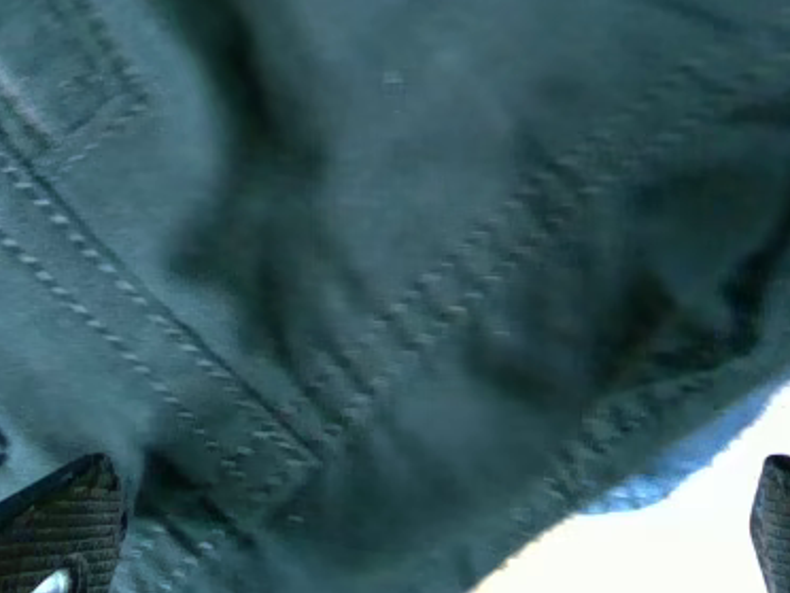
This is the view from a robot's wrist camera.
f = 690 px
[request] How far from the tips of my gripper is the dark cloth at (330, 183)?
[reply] approx 49 millimetres
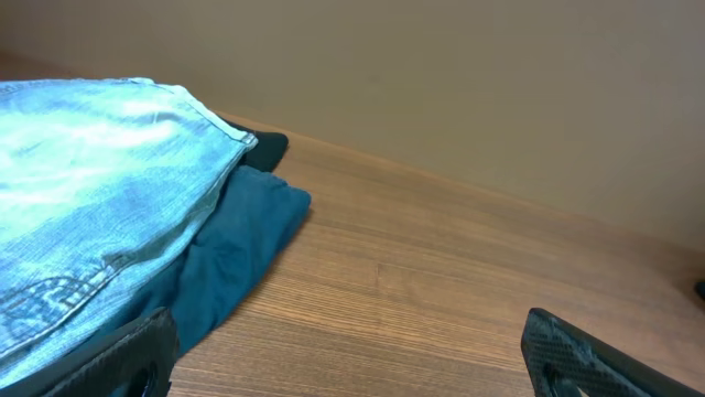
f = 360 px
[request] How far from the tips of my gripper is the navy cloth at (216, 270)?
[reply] approx 234 millimetres
